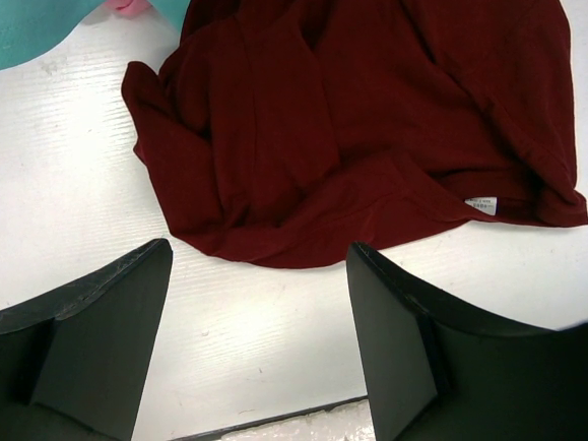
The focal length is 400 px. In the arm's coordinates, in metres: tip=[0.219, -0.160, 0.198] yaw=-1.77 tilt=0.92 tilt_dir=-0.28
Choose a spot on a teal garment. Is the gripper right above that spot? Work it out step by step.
Teal garment: pixel (18, 3)
Spot straight below the gripper: (245, 232)
Offset right in the image ≈ -0.095 m
Offset up in the image ≈ 0.096 m
Image right, in the arm's axes = (cos(yaw), sin(yaw)) = (cos(-1.77), sin(-1.77)) = (-0.198, -0.980)
Image up, in the arm's axes = (-sin(yaw), cos(yaw)) = (0.980, -0.198)
Move = offset right · image right + offset up · image up = -0.095 · (-0.198, -0.980) + 0.096 · (0.980, -0.198) = (0.113, 0.074) m
New position = tip + move = (0.219, -0.160) + (0.113, 0.074) = (0.332, -0.086) m
Length of the move = √(0.113² + 0.074²) = 0.135 m
Lined up (within 0.02 m)? 0.135 ≥ 0.02, so no
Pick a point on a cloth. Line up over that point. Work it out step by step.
Cloth: pixel (332, 108)
Spot straight below the gripper: (245, 232)
Offset right in the image ≈ 0.063 m
Offset up in the image ≈ 0.091 m
Image right, in the arm's axes = (cos(yaw), sin(yaw)) = (cos(-1.77), sin(-1.77)) = (-0.198, -0.980)
Image up, in the arm's axes = (-sin(yaw), cos(yaw)) = (0.980, -0.198)
Move = offset right · image right + offset up · image up = 0.063 · (-0.198, -0.980) + 0.091 · (0.980, -0.198) = (0.077, -0.080) m
New position = tip + move = (0.219, -0.160) + (0.077, -0.080) = (0.296, -0.240) m
Length of the move = √(0.077² + (-0.080)²) = 0.111 m
Lined up already (within 0.02 m)? 0.111 ≥ 0.02, so no
